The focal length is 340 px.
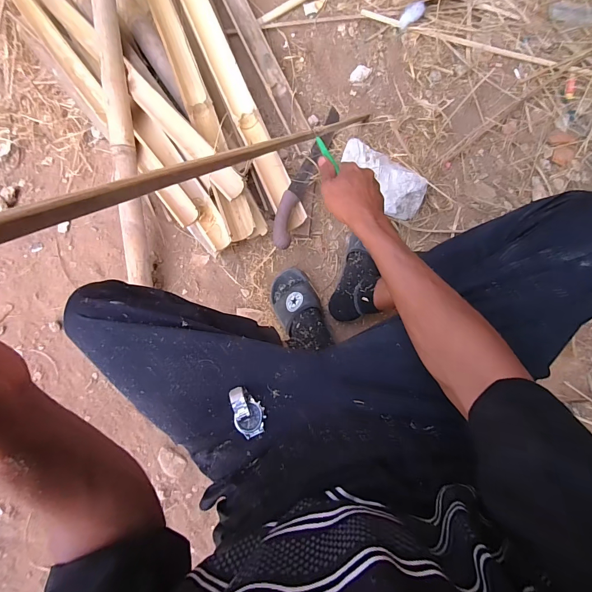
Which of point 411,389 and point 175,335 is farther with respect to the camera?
point 175,335

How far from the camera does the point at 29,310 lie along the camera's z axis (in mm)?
913

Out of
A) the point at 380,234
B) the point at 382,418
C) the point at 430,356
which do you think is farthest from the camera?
the point at 382,418

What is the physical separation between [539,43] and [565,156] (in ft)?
0.963

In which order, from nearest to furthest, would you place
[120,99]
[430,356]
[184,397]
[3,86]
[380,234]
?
[430,356]
[380,234]
[184,397]
[120,99]
[3,86]

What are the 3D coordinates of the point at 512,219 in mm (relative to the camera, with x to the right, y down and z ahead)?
(288, -103, 435)

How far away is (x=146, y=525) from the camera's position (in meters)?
0.328

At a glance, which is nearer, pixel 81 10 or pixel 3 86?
pixel 81 10

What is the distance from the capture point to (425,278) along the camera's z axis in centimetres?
35.0

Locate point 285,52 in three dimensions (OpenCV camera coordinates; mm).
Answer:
(-26, -659, 857)

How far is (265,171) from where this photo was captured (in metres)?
0.750

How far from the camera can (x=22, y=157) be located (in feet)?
3.157

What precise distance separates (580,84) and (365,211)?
2.603 feet

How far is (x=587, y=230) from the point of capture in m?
0.364

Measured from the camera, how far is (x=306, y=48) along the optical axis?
0.856m

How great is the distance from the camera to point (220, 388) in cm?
46.8

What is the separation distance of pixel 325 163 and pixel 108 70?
62.8 centimetres

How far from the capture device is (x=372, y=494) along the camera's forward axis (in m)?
0.361

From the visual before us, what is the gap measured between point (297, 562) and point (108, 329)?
1.197 ft

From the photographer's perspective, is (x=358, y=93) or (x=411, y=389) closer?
(x=411, y=389)

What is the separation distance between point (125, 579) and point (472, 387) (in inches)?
12.48

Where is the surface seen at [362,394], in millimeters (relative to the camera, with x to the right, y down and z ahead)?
(85, 121, 439)

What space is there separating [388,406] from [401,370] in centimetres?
4.7
